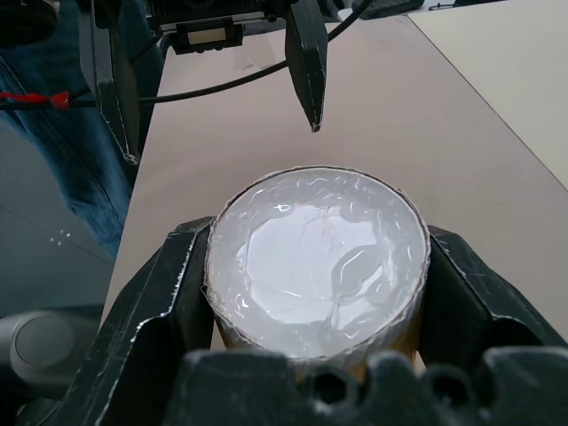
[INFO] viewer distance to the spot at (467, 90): 16 inches.
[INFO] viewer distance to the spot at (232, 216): 3 inches.
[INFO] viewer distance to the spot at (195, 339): 3 inches.
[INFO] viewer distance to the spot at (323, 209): 3 inches.
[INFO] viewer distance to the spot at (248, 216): 3 inches.
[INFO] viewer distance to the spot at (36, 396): 13 inches.
